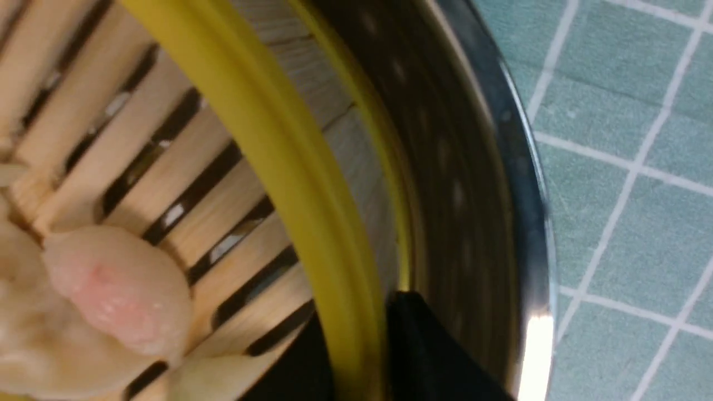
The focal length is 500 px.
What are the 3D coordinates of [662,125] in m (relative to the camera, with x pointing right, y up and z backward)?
(0.094, 0.025, -0.156)

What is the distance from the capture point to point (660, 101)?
6.06 inches

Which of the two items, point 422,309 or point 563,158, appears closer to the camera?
point 422,309

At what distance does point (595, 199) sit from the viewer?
0.164 metres

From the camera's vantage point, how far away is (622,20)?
0.488 ft

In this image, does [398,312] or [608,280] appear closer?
[398,312]

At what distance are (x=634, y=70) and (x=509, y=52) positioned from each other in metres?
0.037

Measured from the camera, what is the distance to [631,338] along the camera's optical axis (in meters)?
0.176

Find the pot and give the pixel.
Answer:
(473, 195)

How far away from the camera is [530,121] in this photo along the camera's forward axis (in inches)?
6.28

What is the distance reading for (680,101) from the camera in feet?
0.503

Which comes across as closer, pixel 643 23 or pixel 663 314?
pixel 643 23

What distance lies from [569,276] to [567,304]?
0.40 inches

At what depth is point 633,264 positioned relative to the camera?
0.169 m

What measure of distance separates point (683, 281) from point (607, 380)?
0.145 ft

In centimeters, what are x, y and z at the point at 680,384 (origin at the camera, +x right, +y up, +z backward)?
(11.4, -6.3, -17.9)

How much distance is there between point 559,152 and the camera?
16.2 cm

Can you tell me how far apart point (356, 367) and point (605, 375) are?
0.138 meters
